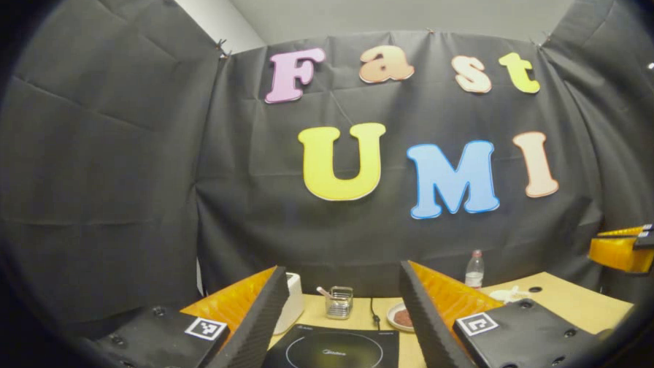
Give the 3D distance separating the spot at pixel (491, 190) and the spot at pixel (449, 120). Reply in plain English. Close to 37.8 cm.
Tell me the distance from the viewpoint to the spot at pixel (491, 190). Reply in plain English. It's about 76.1 cm away.
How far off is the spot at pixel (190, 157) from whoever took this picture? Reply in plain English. 96.4 cm, roughly.
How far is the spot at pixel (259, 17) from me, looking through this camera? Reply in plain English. That's 219.6 cm.
